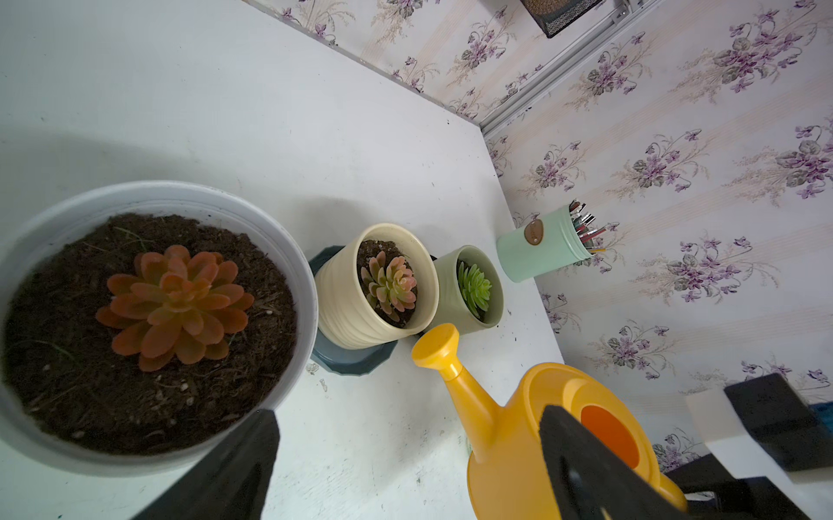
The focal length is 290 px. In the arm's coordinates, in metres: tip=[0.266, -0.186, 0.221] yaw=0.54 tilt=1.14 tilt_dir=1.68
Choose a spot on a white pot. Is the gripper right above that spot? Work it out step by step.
White pot: pixel (70, 219)
Spot straight below the gripper: (236, 426)
Error right in the picture ≈ -0.116 m
Error up in the picture ≈ 0.077 m
Picture right, in the arm's axes = (cos(yaw), sin(yaw)) = (cos(0.54), sin(0.54)) = (0.858, 0.514)
Picture up, in the arm's axes = (-sin(yaw), cos(yaw)) = (-0.514, 0.858)
Move = error right · picture right + error up · picture up = -0.116 · (0.858, 0.514) + 0.077 · (-0.514, 0.858) = (-0.139, 0.006) m
Target = tip + move = (0.266, -0.186) + (-0.139, 0.006) = (0.127, -0.180) m
Length of the move = √((-0.139)² + 0.006²) = 0.139 m
Lined up (within 0.02 m)? 0.139 ≥ 0.02, so no
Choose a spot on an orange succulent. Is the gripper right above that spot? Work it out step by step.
Orange succulent: pixel (175, 307)
Spot straight below the gripper: (236, 426)
Error right in the picture ≈ -0.067 m
Error up in the picture ≈ 0.047 m
Picture right, in the arm's axes = (cos(yaw), sin(yaw)) = (cos(0.54), sin(0.54)) = (0.858, 0.514)
Picture up, in the arm's axes = (-sin(yaw), cos(yaw)) = (-0.514, 0.858)
Move = error right · picture right + error up · picture up = -0.067 · (0.858, 0.514) + 0.047 · (-0.514, 0.858) = (-0.082, 0.006) m
Target = tip + move = (0.266, -0.186) + (-0.082, 0.006) = (0.184, -0.180) m
Length of the move = √((-0.082)² + 0.006²) = 0.082 m
Lined up (within 0.02 m)? 0.082 ≥ 0.02, so no
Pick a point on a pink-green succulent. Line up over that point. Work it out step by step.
Pink-green succulent: pixel (388, 284)
Spot straight below the gripper: (236, 426)
Error right in the picture ≈ 0.083 m
Error up in the picture ≈ 0.111 m
Picture right, in the arm's axes = (cos(yaw), sin(yaw)) = (cos(0.54), sin(0.54)) = (0.858, 0.514)
Picture up, in the arm's axes = (-sin(yaw), cos(yaw)) = (-0.514, 0.858)
Move = error right · picture right + error up · picture up = 0.083 · (0.858, 0.514) + 0.111 · (-0.514, 0.858) = (0.014, 0.138) m
Target = tip + move = (0.266, -0.186) + (0.014, 0.138) = (0.280, -0.048) m
Length of the move = √(0.014² + 0.138²) = 0.139 m
Lined up before the move (within 0.02 m)? 0.139 ≥ 0.02, so no
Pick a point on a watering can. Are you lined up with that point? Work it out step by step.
Watering can: pixel (510, 490)
Spot straight below the gripper: (236, 426)
Error right in the picture ≈ 0.151 m
Error up in the picture ≈ -0.039 m
Picture right, in the arm's axes = (cos(yaw), sin(yaw)) = (cos(0.54), sin(0.54)) = (0.858, 0.514)
Picture up, in the arm's axes = (-sin(yaw), cos(yaw)) = (-0.514, 0.858)
Move = error right · picture right + error up · picture up = 0.151 · (0.858, 0.514) + (-0.039) · (-0.514, 0.858) = (0.150, 0.044) m
Target = tip + move = (0.266, -0.186) + (0.150, 0.044) = (0.416, -0.142) m
Length of the move = √(0.150² + 0.044²) = 0.156 m
Lined up (within 0.02 m)? 0.156 ≥ 0.02, so no
